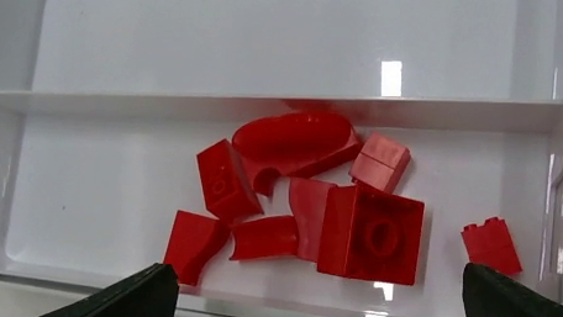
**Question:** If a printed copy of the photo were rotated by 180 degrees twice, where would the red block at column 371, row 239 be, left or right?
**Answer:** right

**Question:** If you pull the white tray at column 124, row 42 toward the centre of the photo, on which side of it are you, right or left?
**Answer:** right

